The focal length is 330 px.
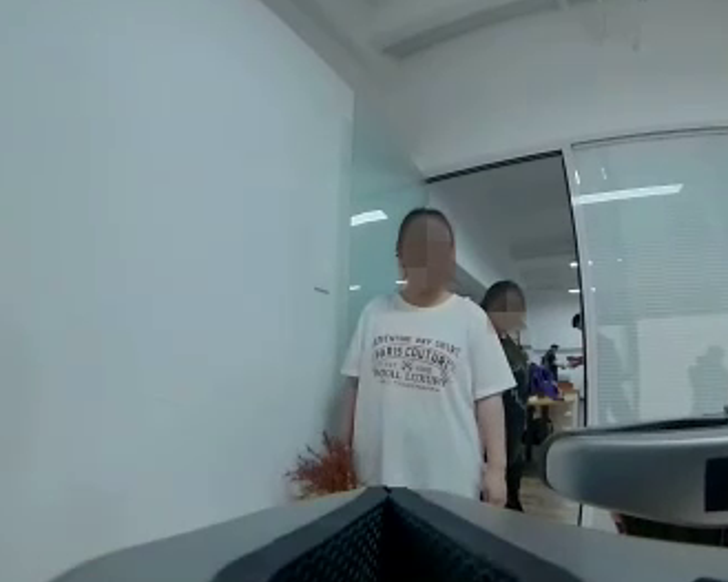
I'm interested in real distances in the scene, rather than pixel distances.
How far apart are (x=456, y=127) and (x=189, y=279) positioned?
196.7 centimetres

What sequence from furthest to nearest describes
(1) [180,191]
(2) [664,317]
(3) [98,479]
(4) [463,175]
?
(4) [463,175]
(2) [664,317]
(1) [180,191]
(3) [98,479]

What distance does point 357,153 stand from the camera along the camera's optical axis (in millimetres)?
1536

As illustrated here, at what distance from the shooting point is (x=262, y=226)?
3.528 feet

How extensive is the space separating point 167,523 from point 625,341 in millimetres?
1997

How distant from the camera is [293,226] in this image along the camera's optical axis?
119.6 centimetres

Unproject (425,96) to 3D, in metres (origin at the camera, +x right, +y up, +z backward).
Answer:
(0.433, 1.430, -2.261)

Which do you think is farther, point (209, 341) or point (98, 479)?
point (209, 341)

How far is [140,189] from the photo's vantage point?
0.744 meters

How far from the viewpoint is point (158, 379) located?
29.07 inches

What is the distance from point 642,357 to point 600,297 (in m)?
0.376

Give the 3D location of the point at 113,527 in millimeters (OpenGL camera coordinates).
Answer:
(-588, -525, -560)

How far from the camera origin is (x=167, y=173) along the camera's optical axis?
806 millimetres

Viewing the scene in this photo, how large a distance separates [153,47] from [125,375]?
0.876 metres

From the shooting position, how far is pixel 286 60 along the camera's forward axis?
1212mm

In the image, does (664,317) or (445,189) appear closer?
(664,317)

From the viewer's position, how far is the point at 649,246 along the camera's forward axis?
1.396 metres

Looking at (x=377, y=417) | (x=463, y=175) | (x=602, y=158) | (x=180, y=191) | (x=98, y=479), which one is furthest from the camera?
(x=463, y=175)

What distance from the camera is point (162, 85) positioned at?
789 mm

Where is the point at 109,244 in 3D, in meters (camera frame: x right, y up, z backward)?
(-0.583, 0.117, -0.674)

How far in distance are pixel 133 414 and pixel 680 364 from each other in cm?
217.2

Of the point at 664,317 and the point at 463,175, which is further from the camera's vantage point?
the point at 463,175

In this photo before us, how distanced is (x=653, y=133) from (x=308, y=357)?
2.149 m
